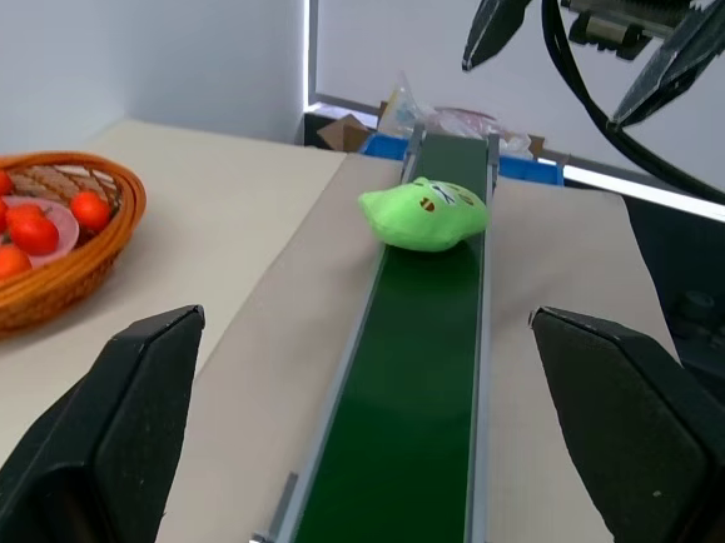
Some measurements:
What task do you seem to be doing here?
Picking a toy off a conveyor belt
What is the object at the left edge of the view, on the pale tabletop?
It is a brown woven basket holding red and orange round items.
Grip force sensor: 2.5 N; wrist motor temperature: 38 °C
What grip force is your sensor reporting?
2.5 N
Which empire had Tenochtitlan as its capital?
The Aztec Empire
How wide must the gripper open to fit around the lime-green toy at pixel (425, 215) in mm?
62
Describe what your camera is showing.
A bright green soft toy sits on a narrow green conveyor belt between two dark gripper fingers, with a basket of red and orange round items on the left and another gripper at the upper right.
